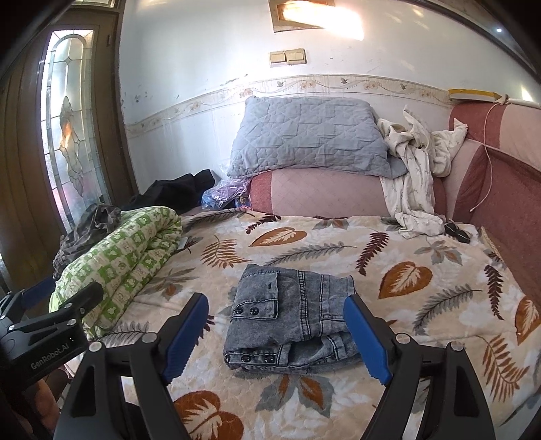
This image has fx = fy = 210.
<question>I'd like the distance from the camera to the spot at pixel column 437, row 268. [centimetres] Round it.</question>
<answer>I'd say 42 cm.</answer>
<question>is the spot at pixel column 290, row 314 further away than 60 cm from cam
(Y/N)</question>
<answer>N</answer>
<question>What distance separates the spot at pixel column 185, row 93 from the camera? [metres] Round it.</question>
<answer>It's roughly 0.86 m from the lens.</answer>
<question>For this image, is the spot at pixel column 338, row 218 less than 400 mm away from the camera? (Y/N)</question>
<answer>N</answer>
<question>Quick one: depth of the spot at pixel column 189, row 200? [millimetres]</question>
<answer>I'd say 831 mm.</answer>
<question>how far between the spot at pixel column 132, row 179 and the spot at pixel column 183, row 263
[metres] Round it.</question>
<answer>approx 0.93 m</answer>
